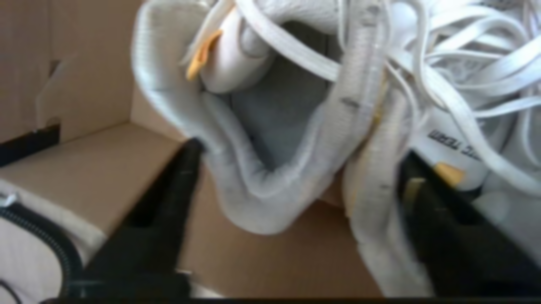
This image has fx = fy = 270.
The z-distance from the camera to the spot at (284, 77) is 161 millimetres.
